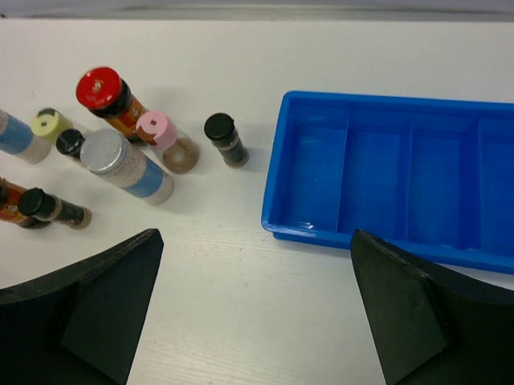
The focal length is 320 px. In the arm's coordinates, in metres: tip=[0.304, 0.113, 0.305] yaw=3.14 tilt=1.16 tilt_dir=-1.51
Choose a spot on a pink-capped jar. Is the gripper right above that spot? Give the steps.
Pink-capped jar: pixel (177, 151)
Where the gripper would land: (292, 271)
Gap right in the image: about -0.160 m
Gap up in the image: about 0.173 m
Image right, in the arm's axes = (cos(yaw), sin(yaw)) = (cos(3.14), sin(3.14)) = (-1.000, 0.002)
Image up, in the arm's axes = (-sin(yaw), cos(yaw)) = (-0.002, -1.000)
Move = gap right * image right + gap up * image up = -0.160 * (-1.000, 0.002) + 0.173 * (-0.002, -1.000) = (0.160, -0.173) m
Target = tip + move = (0.304, 0.113) + (0.160, -0.173) = (0.464, -0.060) m
Length of the move = sqrt(0.160^2 + (-0.173)^2) = 0.236 m
Lined up (within 0.02 m)? 0.236 >= 0.02, so no
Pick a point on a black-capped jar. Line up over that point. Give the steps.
Black-capped jar: pixel (220, 130)
Where the gripper would land: (292, 271)
Gap right in the image: about -0.080 m
Gap up in the image: about 0.174 m
Image right, in the arm's axes = (cos(yaw), sin(yaw)) = (cos(3.14), sin(3.14)) = (-1.000, 0.002)
Image up, in the arm's axes = (-sin(yaw), cos(yaw)) = (-0.002, -1.000)
Move = gap right * image right + gap up * image up = -0.080 * (-1.000, 0.002) + 0.174 * (-0.002, -1.000) = (0.080, -0.174) m
Target = tip + move = (0.304, 0.113) + (0.080, -0.174) = (0.384, -0.061) m
Length of the move = sqrt(0.080^2 + (-0.174)^2) = 0.192 m
Lined up before moving (within 0.02 m)? 0.192 >= 0.02, so no
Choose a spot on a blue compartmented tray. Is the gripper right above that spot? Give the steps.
Blue compartmented tray: pixel (413, 172)
Where the gripper would land: (292, 271)
Gap right in the image: about 0.178 m
Gap up in the image: about 0.136 m
Image right, in the arm's axes = (cos(yaw), sin(yaw)) = (cos(3.14), sin(3.14)) = (-1.000, 0.002)
Image up, in the arm's axes = (-sin(yaw), cos(yaw)) = (-0.002, -1.000)
Move = gap right * image right + gap up * image up = 0.178 * (-1.000, 0.002) + 0.136 * (-0.002, -1.000) = (-0.178, -0.136) m
Target = tip + move = (0.304, 0.113) + (-0.178, -0.136) = (0.126, -0.023) m
Length of the move = sqrt((-0.178)^2 + (-0.136)^2) = 0.224 m
Lined up (within 0.02 m)? 0.224 >= 0.02, so no
